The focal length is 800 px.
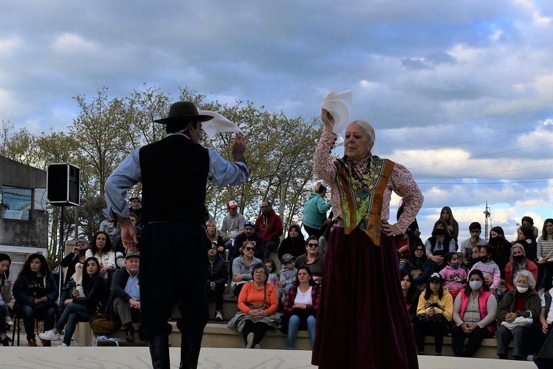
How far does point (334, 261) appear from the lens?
15.6 ft

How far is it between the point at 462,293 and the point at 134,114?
22.9 metres

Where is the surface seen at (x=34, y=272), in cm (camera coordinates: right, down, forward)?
(-329, 120, 1087)

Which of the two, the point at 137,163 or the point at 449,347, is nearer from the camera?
the point at 137,163

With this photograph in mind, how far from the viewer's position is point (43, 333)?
10708 millimetres

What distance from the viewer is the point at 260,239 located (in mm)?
12560

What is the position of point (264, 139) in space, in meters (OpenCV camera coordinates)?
(-0.45, -1.70, 30.84)

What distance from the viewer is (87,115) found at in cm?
3121

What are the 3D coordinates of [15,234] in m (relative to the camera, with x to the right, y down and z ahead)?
(-13.22, 2.57, 40.63)

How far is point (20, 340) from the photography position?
40.2 ft

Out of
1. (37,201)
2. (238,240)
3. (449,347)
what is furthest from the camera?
(37,201)

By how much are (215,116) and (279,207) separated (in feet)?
86.4

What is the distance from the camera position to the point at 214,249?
11921 mm

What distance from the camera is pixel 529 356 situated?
8.59 metres

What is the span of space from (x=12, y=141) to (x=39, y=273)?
3651 centimetres

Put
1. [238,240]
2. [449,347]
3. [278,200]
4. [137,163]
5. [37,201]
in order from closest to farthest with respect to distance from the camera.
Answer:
[137,163] → [449,347] → [238,240] → [278,200] → [37,201]

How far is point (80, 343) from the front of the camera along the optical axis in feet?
37.8

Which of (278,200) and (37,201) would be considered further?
(37,201)

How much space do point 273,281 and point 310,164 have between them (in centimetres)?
2161

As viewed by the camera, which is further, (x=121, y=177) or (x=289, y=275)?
(x=289, y=275)

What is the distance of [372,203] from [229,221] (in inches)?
404

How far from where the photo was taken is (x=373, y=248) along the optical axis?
4.71m

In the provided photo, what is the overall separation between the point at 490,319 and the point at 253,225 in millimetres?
4592
